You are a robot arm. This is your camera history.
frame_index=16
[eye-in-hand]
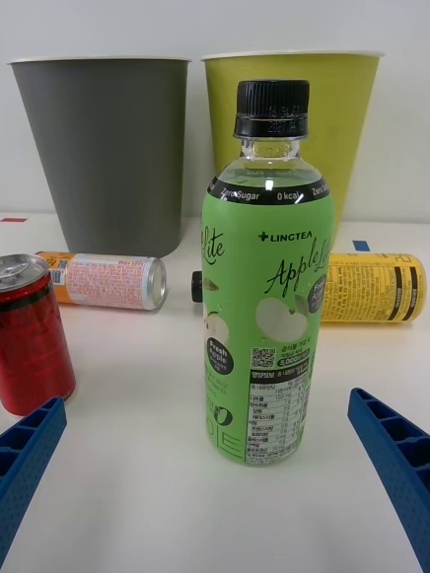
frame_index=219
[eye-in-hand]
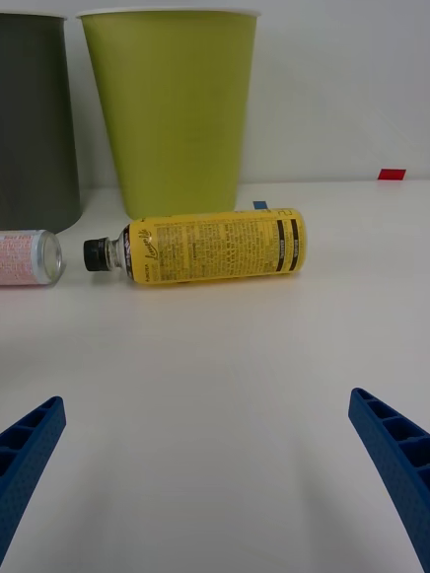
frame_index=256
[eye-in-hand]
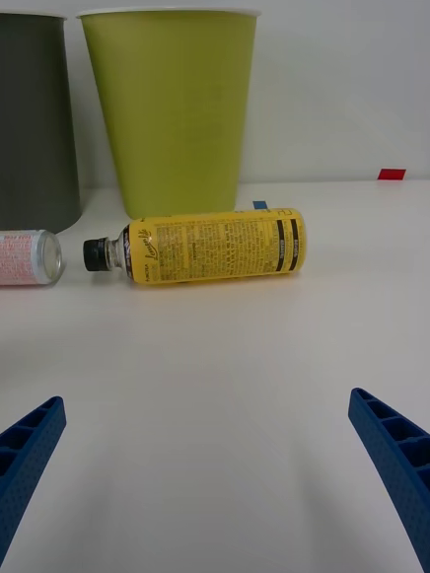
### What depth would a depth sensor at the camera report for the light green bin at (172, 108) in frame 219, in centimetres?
Looks like 41.1 cm.

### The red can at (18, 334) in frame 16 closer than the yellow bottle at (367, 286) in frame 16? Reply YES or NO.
YES

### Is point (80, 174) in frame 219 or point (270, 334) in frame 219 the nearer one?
Point (270, 334) in frame 219, it seems.

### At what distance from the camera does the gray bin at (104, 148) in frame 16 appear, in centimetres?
Approximately 40.4 cm.

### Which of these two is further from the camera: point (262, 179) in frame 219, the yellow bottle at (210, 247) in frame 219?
It would be point (262, 179) in frame 219.

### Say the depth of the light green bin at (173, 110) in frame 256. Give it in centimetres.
That's 41.2 cm.

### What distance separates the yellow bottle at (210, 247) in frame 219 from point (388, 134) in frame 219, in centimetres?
That's roughly 43.4 cm.

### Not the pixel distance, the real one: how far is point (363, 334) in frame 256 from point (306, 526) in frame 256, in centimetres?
Looks like 16.8 cm.

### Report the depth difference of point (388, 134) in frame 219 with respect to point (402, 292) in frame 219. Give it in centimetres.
Roughly 24.2 cm farther from the camera.

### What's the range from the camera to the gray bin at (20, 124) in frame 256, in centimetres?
The gray bin at (20, 124) in frame 256 sits about 39.4 cm away.

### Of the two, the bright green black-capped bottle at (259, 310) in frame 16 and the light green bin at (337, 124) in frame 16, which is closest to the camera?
Closer: the bright green black-capped bottle

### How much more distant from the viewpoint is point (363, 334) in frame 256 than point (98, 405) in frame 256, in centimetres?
Estimated 6.3 cm.

